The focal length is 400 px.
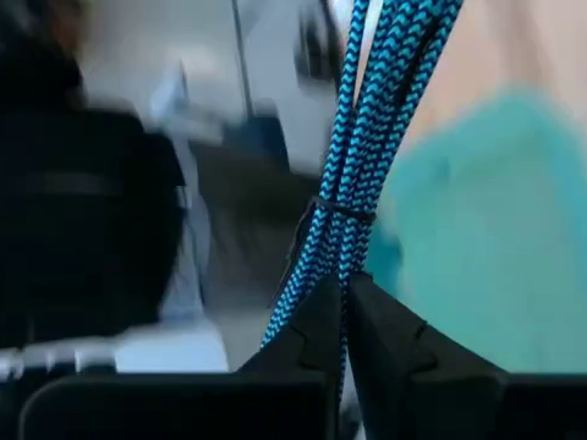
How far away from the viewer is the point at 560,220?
0.26 m

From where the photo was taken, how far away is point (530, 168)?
27.4cm

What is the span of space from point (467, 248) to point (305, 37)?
297mm

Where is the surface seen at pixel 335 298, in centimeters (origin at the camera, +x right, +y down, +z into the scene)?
(0.9, 1.7, 8.8)

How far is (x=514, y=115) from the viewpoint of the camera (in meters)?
0.28

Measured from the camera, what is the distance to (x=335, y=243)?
0.10 meters

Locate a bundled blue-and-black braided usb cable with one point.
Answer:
(355,171)

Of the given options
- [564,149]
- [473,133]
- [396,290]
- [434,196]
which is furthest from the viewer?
[396,290]

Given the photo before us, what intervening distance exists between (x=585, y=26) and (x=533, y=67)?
3.5 cm

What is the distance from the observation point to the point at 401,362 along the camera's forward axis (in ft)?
0.20

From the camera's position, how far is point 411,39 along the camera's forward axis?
0.09 metres

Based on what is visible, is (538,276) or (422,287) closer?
(538,276)

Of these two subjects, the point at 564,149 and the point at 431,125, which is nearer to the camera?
the point at 564,149

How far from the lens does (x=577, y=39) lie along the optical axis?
0.809 ft

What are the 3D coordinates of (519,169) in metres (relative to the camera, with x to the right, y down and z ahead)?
(0.162, -0.036, 0.280)

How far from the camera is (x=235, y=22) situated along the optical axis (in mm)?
2409

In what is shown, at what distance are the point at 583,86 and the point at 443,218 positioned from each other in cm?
13.4
